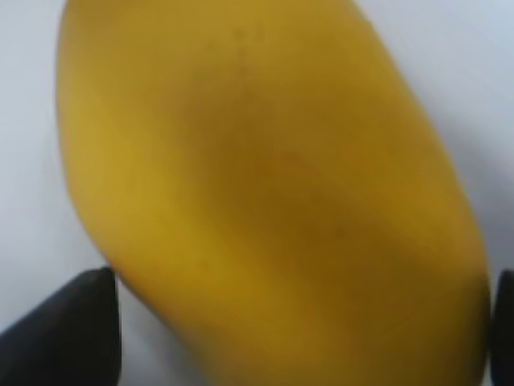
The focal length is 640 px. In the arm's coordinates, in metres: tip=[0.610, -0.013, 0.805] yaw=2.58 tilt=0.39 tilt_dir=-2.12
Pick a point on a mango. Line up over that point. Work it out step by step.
Mango: at (264, 207)
Where the gripper would land: (301, 312)
Error right in the picture ≈ -0.005 m
Error up in the picture ≈ 0.022 m
Picture right, in the arm's axes = (cos(yaw), sin(yaw)) = (cos(2.58), sin(2.58)) = (-0.846, 0.533)
Picture up, in the arm's axes = (-sin(yaw), cos(yaw)) = (-0.533, -0.846)
Move = error right × picture right + error up × picture up = -0.005 × (-0.846, 0.533) + 0.022 × (-0.533, -0.846) = (-0.007, -0.021) m
Target = tip + move = (0.610, -0.013) + (-0.007, -0.021) = (0.603, -0.034) m
Length of the move = √((-0.007)² + (-0.021)²) = 0.022 m
Lined up to begin with (within 0.02 m)? 0.022 ≥ 0.02, so no
